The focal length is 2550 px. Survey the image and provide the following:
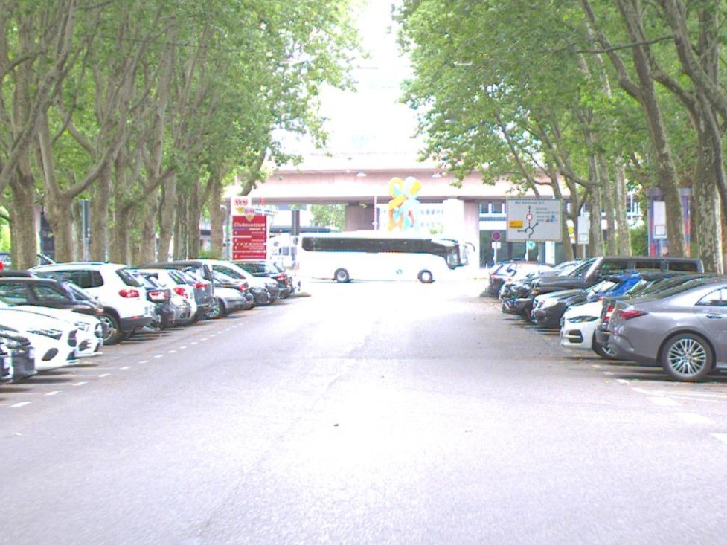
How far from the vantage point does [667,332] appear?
1311 inches

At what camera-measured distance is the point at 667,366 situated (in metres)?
33.4

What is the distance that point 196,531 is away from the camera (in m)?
14.4

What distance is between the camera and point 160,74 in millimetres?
76780

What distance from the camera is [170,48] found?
76687 mm

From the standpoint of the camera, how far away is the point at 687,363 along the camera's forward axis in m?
33.2

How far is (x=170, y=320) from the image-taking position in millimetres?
51680

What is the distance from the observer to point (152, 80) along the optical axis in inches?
3014

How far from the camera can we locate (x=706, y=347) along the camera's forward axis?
1309 inches
